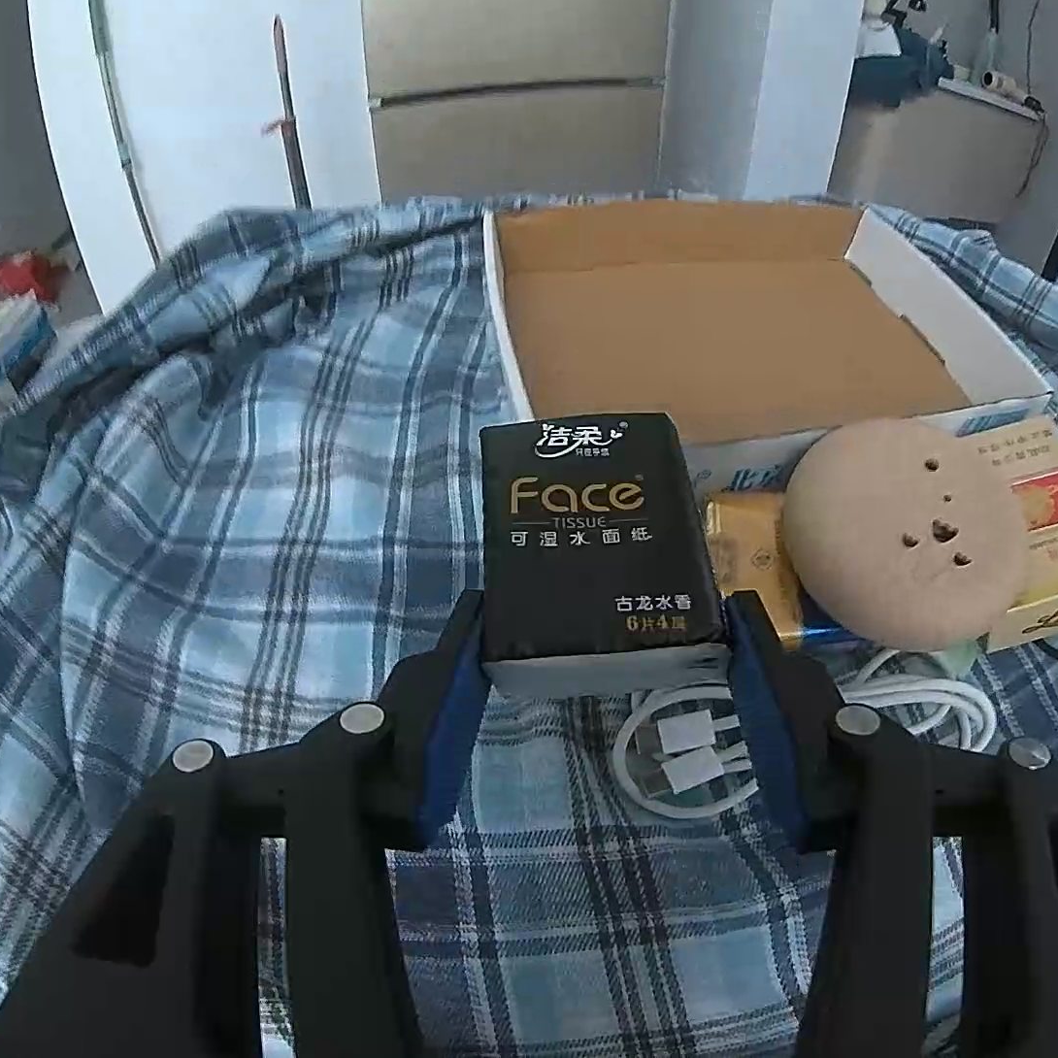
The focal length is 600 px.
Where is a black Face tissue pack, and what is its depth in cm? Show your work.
Location: (589, 537)
Endpoints: (484, 567), (704, 543)
Size in pixels = √((704 − 484)² + (567 − 543)²) = 221 px
True size ≈ 4.6 cm
Distance from the camera = focal length × true size / size in pixels = 600 × 4.6 / 221 = 12.5 cm
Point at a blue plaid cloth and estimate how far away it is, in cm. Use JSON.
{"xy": [222, 493], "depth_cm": 21.2}
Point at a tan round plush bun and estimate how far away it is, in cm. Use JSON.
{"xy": [905, 537], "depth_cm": 16.1}
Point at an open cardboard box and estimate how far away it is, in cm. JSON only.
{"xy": [737, 342], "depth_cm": 29.6}
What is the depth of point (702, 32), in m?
1.207
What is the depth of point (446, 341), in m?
0.289
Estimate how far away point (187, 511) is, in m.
0.203
